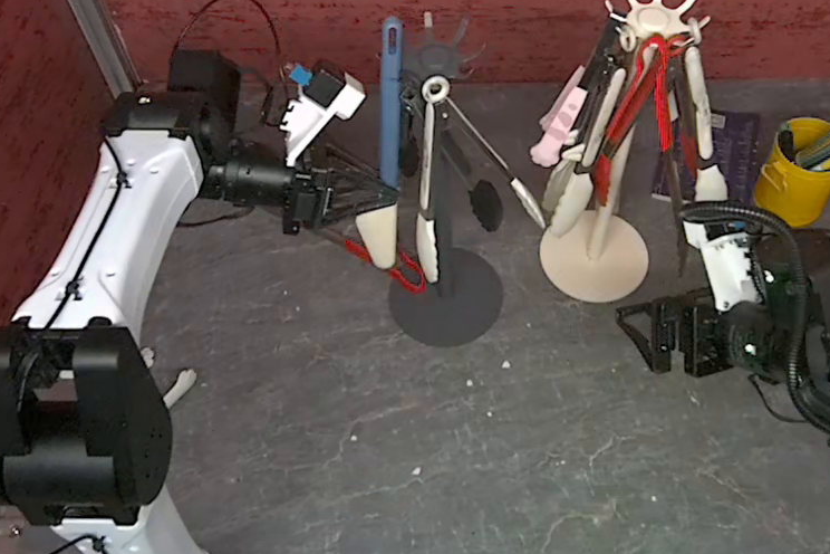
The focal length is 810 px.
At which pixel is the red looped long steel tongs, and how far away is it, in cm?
(668, 50), 71.8 cm
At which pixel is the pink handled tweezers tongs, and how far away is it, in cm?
(558, 127), 80.0 cm
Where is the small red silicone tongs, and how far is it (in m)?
(659, 46), 0.704 m
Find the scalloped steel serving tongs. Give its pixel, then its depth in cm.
(570, 182), 82.2 cm
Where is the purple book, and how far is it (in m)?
(737, 141), 1.160 m
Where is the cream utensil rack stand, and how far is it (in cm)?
(594, 258), 103.8 cm
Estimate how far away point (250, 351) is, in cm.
96.2
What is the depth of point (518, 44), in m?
1.19
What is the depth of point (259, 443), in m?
0.89
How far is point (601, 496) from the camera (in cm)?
85.9
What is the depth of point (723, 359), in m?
0.69
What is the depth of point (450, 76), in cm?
68.1
